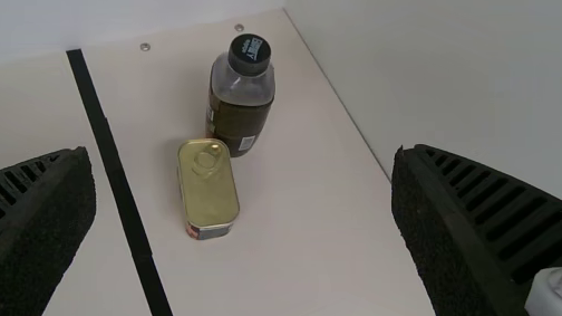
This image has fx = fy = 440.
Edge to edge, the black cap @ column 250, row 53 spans 0.039 meters.
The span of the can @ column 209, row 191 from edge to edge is 0.057 meters.
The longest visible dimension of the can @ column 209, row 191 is 0.106 meters.
